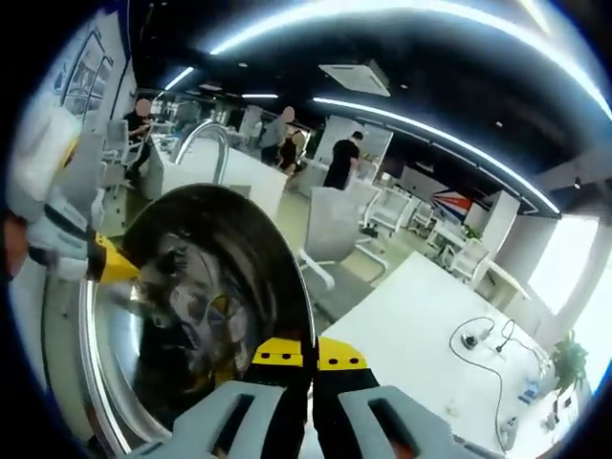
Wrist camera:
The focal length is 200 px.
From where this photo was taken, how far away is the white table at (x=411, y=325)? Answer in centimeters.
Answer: Roughly 54.1cm.
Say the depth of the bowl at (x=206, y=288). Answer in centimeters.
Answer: 15.5cm or so.
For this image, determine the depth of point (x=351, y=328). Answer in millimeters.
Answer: 461mm from the camera.
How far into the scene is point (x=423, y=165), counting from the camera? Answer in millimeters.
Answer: 4593mm or so.
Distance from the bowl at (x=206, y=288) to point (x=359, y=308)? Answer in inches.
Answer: Estimated: 18.7in.
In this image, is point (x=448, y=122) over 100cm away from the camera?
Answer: Yes
